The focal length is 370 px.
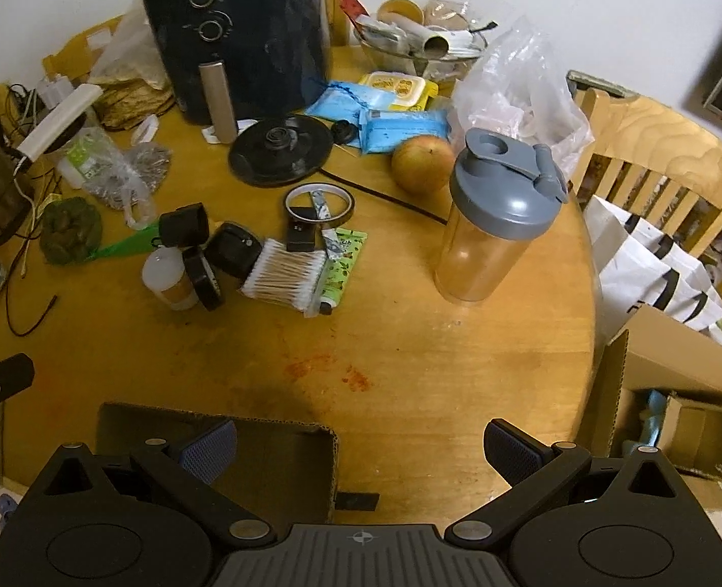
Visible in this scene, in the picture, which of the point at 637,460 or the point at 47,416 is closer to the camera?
the point at 637,460

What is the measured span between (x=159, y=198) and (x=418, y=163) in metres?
0.346

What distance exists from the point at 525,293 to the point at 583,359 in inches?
4.32

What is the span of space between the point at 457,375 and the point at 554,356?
0.411 feet

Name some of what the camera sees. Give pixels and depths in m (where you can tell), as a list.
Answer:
- small black box (183, 225): 0.336 m
- black tape roll (204, 278): 0.338 m
- small open cardboard box (285, 462): 0.322 m
- white bottle (168, 275): 0.342 m
- clear tape ring (318, 204)
- chair (660, 143): 0.412 m

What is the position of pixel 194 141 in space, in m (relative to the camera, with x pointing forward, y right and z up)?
(0.509, -0.250, 0.236)

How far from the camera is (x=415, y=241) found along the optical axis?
44.8 centimetres

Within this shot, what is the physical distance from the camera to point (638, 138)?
41.7cm

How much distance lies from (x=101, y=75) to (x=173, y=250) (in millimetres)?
417

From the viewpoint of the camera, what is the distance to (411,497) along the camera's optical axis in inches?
13.04

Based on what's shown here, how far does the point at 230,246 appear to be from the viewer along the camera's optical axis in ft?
1.212

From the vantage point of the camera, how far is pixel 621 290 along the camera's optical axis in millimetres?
503

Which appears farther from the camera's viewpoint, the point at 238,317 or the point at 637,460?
the point at 238,317

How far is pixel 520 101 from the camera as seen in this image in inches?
15.82

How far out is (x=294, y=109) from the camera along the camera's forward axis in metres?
0.509

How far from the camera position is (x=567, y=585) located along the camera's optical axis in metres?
0.036

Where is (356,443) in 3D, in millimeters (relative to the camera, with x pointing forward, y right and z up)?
(349, -4, -145)

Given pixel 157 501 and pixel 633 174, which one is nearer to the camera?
pixel 157 501
